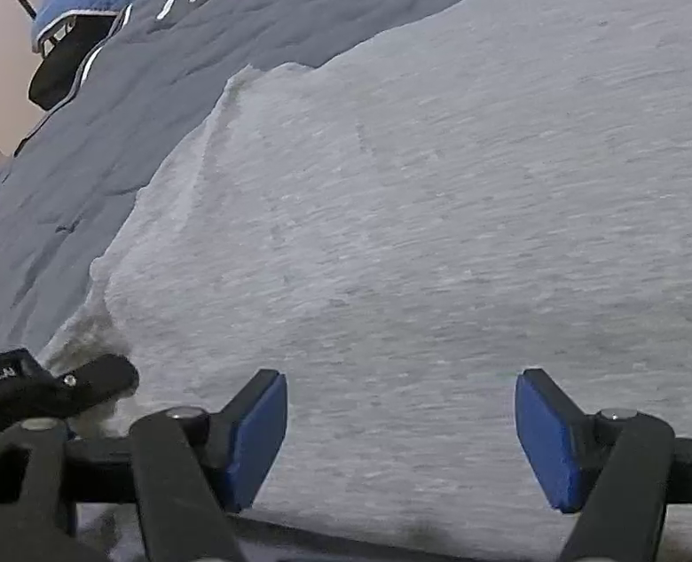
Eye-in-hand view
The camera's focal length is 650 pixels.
Is the camera more than 4.5 inches away from the point at (640,390)? Yes or no?

Yes

Tell me which of the point at (602,344) and the point at (479,201) sits nearer to the lens.

The point at (602,344)

Could you tell me how far apart the point at (479,201) and the point at (251,401) really are in inches? Roughly is fine. Don't use digits.

Six inches

